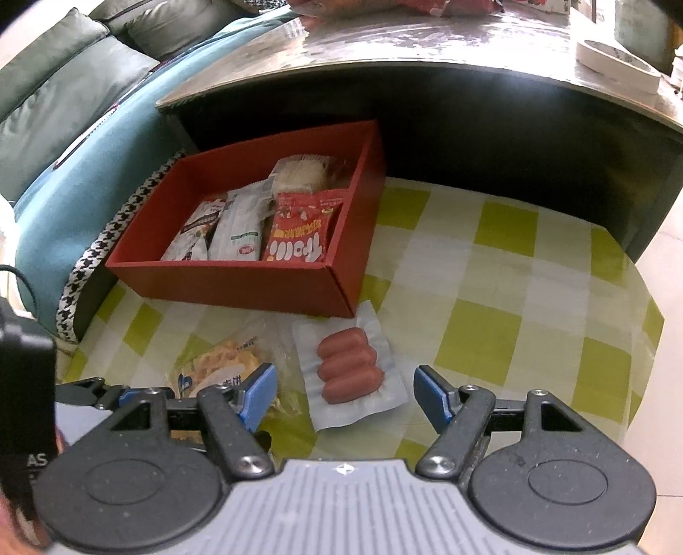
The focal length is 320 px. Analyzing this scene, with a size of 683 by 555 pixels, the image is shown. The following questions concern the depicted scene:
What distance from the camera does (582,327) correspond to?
0.195m

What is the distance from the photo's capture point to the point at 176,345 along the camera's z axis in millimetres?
291

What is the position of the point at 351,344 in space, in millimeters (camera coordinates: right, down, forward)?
(5, 34, 230)

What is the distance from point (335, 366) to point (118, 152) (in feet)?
1.327

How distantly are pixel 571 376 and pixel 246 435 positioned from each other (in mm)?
220

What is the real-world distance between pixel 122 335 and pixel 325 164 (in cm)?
31.4

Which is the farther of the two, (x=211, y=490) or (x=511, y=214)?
(x=511, y=214)

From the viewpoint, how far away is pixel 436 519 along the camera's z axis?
42mm

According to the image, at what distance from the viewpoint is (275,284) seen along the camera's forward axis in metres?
0.229

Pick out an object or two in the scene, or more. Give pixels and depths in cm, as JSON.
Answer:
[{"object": "checked table", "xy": [507, 273], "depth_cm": 23.4}, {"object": "sausage pack", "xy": [351, 369], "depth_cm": 22.0}]

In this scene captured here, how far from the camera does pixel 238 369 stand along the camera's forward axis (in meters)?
0.229

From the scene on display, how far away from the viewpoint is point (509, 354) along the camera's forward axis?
0.205m

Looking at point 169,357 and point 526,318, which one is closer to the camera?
point 526,318

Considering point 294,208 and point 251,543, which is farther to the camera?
point 294,208

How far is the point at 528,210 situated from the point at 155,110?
500 millimetres

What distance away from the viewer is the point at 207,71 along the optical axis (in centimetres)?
35.8

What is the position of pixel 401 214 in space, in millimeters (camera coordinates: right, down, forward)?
(53, -80, 295)

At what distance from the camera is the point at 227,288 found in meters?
0.256
